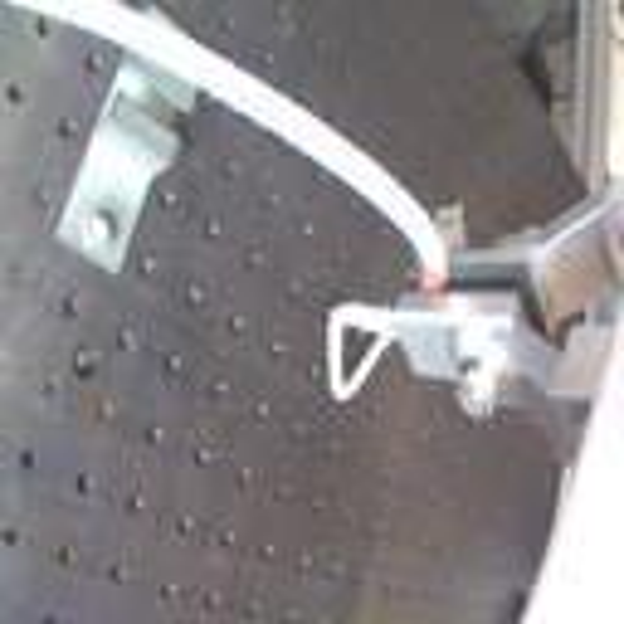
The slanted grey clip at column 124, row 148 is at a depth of 19.6 cm.
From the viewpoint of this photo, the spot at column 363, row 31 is 28.8 cm away.
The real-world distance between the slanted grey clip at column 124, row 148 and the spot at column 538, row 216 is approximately 35.1 cm.
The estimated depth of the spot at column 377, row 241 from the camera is 29.7 cm.
